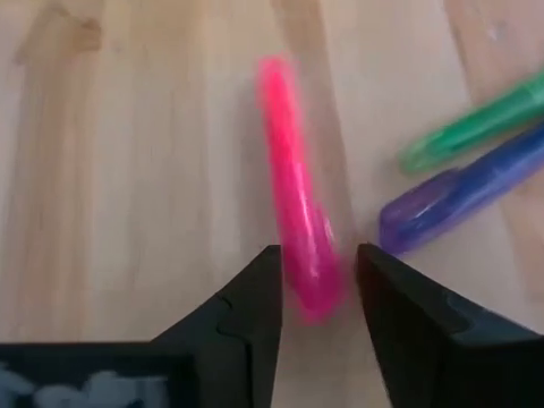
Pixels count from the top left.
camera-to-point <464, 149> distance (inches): 4
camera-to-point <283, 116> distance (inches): 5
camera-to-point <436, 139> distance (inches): 4
